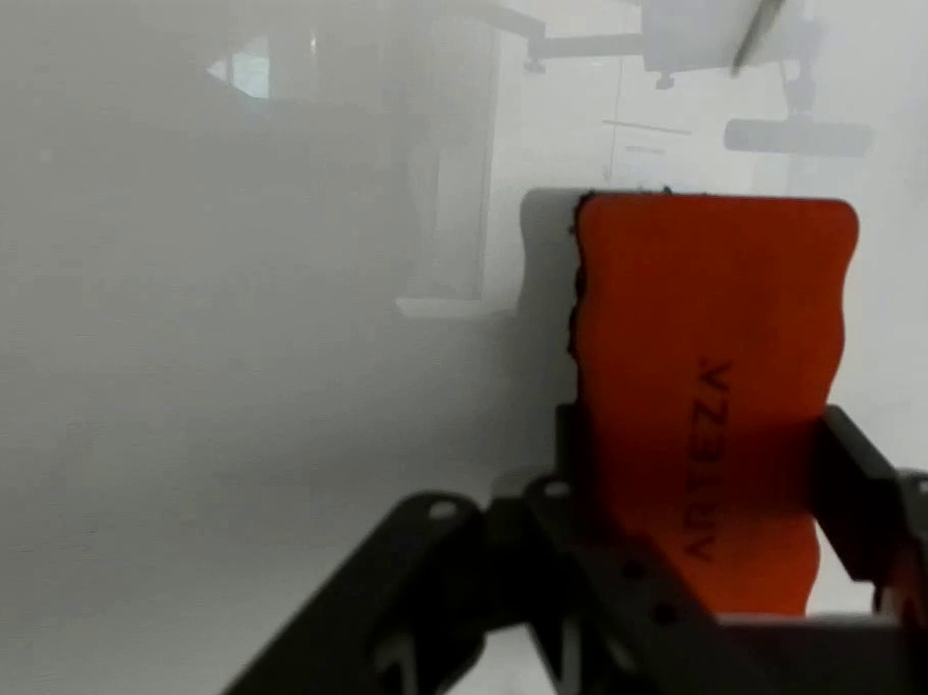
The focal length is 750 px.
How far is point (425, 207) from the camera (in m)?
0.148
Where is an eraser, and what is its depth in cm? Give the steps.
Location: (716, 295)
Edges: (578, 398), (823, 409)
Size in the image = sqrt((823 - 578)^2 + (409 - 398)^2) = 245 px
Actual size: about 5.1 cm
Distance from the camera = focal length * actual size / size in the image = 750 * 5.1 / 245 = 15.6 cm
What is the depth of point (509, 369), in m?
0.165
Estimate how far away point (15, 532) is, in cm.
12.9
